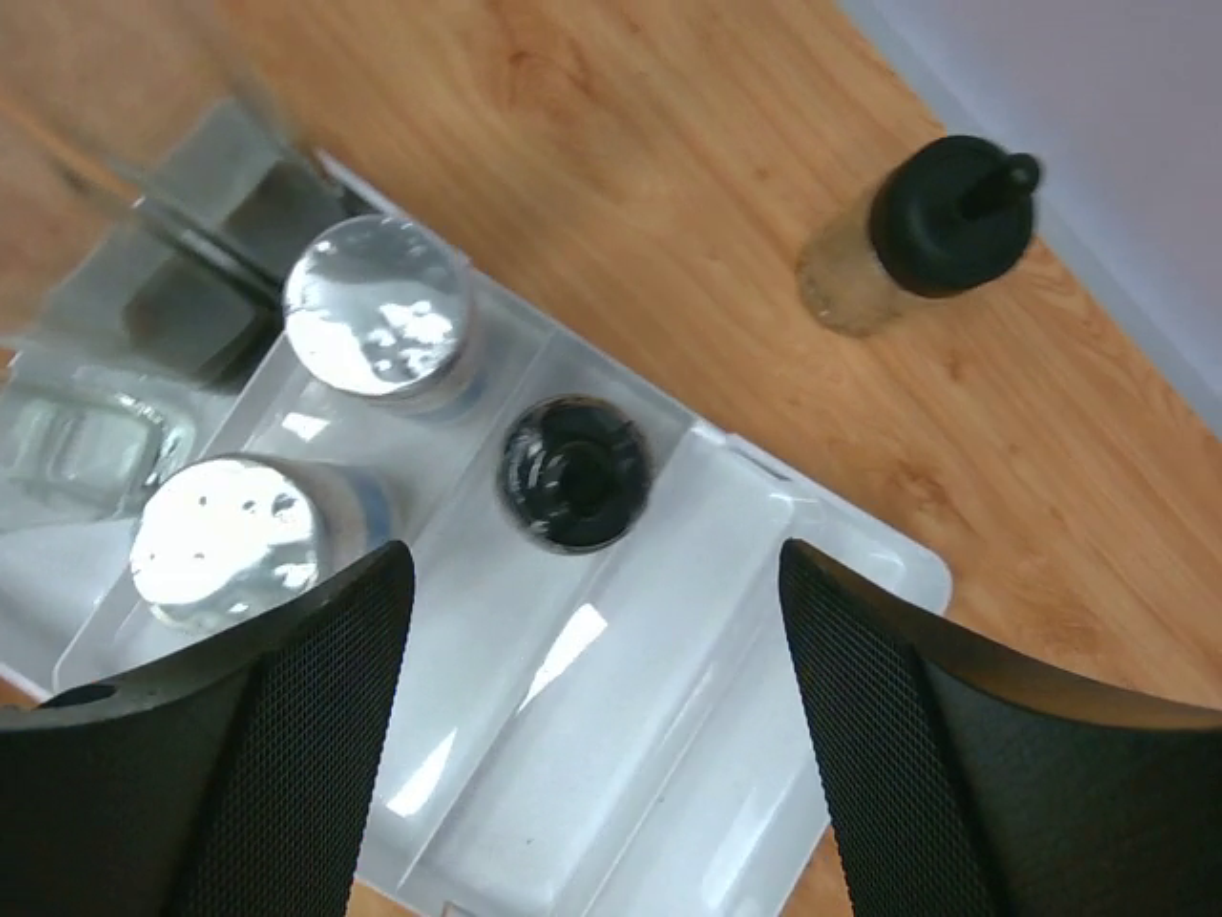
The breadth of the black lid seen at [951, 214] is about 62 mm.
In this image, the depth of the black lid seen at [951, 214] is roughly 291 mm.
